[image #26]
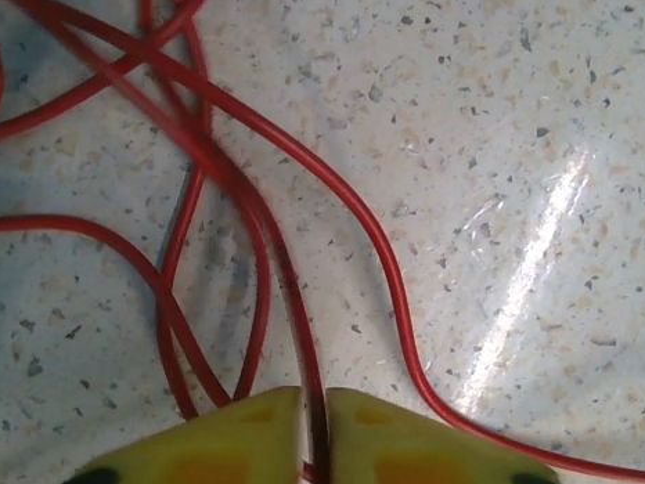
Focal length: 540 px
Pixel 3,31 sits 111 mm from the camera.
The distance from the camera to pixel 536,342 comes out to 130 mm.
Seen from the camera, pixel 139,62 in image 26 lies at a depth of 113 mm.
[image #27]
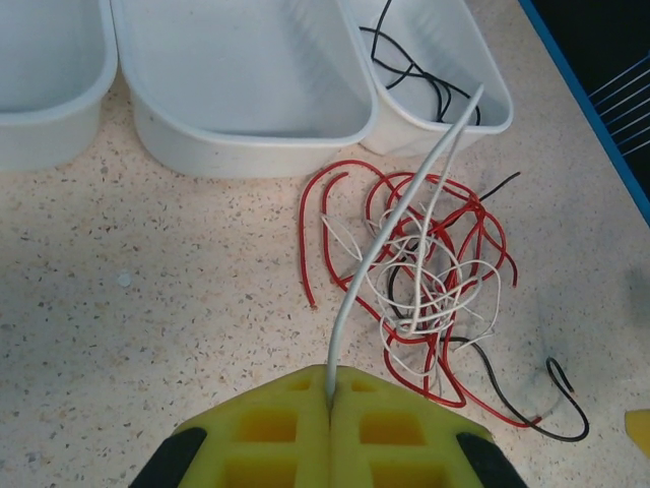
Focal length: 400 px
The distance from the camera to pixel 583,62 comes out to 637 mm.
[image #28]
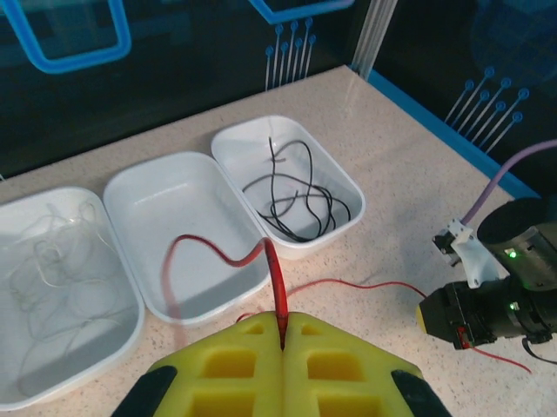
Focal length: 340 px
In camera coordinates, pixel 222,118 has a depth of 658 mm.
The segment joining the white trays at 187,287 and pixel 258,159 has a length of 257 mm.
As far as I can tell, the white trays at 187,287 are 451 mm from the camera.
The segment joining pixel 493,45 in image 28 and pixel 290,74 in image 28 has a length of 390 mm.
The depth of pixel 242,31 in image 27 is 332 mm.
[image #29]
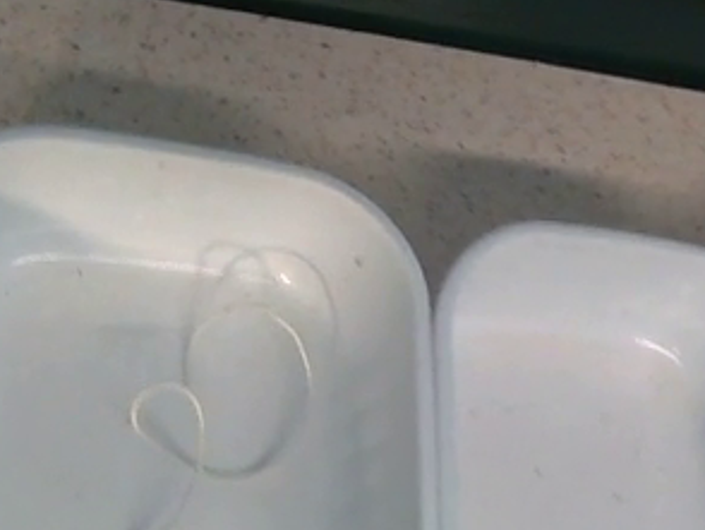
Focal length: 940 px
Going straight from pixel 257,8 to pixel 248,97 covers 51 mm.
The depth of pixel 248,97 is 411 mm.
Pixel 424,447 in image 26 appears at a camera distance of 72 mm.
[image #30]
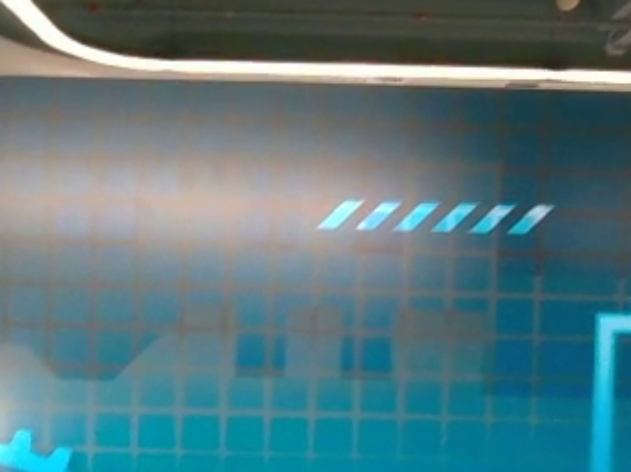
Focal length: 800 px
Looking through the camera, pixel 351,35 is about 3077 mm away.
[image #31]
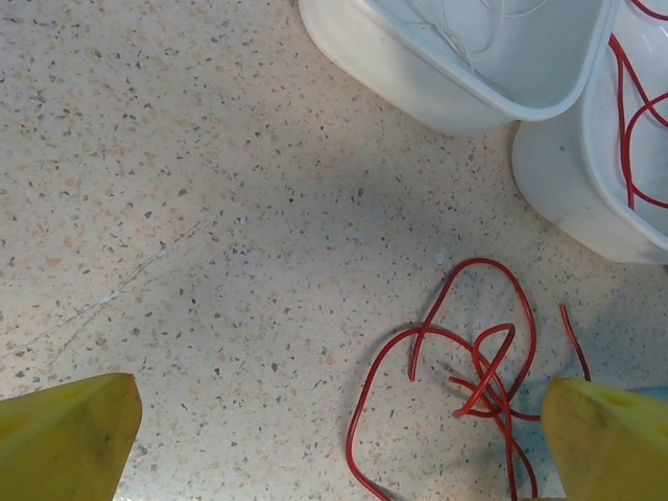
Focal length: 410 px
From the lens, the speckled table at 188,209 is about 195 mm away.
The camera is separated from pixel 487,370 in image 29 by 378 mm.
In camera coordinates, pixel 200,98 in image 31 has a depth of 202 mm.
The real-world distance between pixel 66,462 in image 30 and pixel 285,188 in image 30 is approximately 298 mm.
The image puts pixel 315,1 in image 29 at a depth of 435 mm.
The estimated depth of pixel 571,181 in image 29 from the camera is 440 mm.
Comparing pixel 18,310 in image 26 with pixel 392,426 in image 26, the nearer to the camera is pixel 392,426 in image 26.
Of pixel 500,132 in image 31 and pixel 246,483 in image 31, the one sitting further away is pixel 500,132 in image 31.
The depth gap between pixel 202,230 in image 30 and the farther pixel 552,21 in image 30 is 2455 mm.
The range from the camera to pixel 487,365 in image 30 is 669 mm.
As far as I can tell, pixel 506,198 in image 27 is 416 mm from the camera.
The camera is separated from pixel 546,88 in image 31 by 225 mm.
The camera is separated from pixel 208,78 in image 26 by 116 mm.
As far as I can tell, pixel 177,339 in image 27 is 224 mm from the camera.
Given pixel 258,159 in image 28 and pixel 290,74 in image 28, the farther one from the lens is pixel 290,74 in image 28.
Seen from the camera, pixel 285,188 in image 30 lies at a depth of 674 mm.
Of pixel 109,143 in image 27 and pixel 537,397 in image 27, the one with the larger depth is pixel 537,397 in image 27.
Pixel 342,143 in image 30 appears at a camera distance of 677 mm.
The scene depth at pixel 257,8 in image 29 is 437 mm.
